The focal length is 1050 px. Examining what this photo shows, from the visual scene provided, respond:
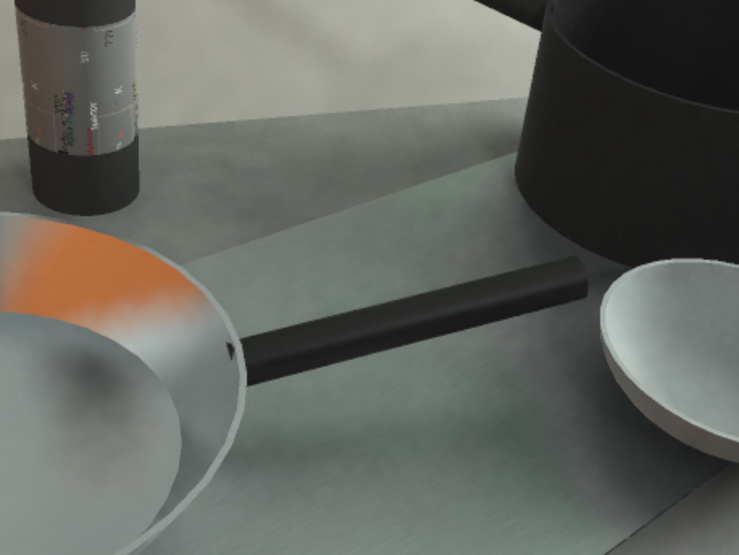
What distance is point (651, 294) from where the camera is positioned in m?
0.577

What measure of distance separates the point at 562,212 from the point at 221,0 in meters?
0.471

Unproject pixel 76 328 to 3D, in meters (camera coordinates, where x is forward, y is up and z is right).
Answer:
(0.533, -0.025, -0.144)

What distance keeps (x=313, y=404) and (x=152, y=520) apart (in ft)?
0.337

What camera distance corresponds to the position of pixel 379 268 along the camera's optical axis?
0.610m

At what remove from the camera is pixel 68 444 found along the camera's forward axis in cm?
47.1

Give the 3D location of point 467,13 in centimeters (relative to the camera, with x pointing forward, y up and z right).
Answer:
(109.8, 27.4, 10.2)

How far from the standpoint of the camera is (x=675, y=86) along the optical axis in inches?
30.20

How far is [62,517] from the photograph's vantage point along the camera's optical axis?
0.439m

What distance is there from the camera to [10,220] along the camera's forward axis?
53.2 centimetres

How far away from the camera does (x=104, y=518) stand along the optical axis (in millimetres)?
441

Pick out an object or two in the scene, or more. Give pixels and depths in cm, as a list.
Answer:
- pan (41, 408): 48.7 cm
- pot (639, 141): 59.5 cm

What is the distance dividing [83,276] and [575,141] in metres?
0.291

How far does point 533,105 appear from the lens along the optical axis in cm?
66.9
